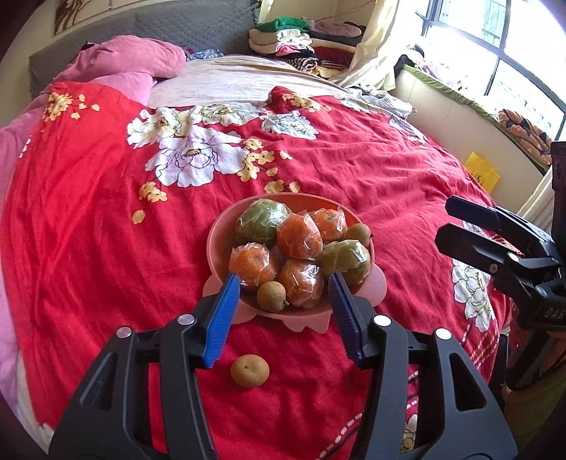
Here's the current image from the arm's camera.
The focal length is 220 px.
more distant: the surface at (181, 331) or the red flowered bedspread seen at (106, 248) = the red flowered bedspread seen at (106, 248)
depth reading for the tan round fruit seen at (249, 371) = 4.8 inches
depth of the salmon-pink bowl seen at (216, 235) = 7.7 inches
